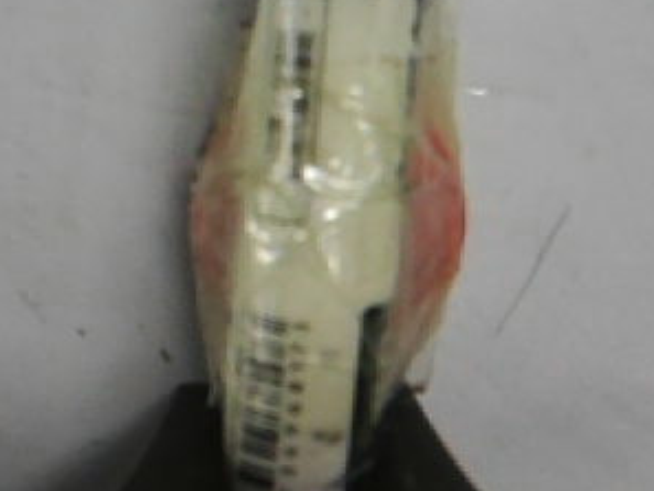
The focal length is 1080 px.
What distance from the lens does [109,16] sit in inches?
4.33

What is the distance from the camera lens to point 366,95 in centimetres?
9.4

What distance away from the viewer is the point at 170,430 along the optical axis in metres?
0.10

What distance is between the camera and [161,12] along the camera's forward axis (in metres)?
0.11

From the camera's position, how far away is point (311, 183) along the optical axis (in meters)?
0.10

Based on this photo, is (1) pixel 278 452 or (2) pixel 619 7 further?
(2) pixel 619 7

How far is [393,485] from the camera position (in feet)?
0.31

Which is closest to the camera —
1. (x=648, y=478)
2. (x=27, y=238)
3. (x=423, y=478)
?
(x=423, y=478)

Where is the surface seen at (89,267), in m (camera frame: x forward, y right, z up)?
(0.117, -0.026, -0.002)

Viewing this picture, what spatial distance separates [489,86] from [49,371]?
2.28 inches

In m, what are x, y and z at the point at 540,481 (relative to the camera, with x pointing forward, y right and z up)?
(0.139, 0.026, -0.029)

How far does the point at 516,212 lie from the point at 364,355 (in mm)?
36

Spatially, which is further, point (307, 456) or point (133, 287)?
point (133, 287)

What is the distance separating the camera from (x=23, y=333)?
0.388 feet

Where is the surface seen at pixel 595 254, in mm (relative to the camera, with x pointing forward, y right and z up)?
(130, 32, -1)

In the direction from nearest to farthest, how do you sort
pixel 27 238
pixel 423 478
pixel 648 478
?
pixel 423 478
pixel 27 238
pixel 648 478

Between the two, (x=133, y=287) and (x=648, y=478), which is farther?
(x=648, y=478)

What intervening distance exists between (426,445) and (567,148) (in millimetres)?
42

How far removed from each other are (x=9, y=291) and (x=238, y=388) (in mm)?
32

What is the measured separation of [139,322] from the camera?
120 millimetres

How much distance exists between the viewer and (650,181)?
0.421 feet
